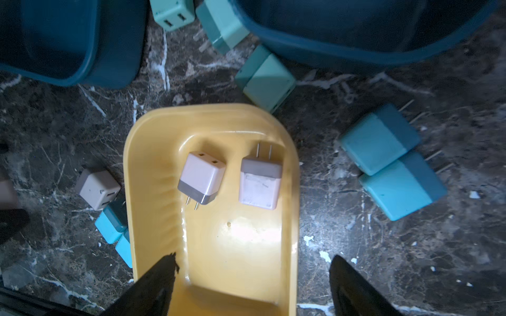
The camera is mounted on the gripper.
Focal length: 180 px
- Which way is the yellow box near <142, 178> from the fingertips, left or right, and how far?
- left 118 mm
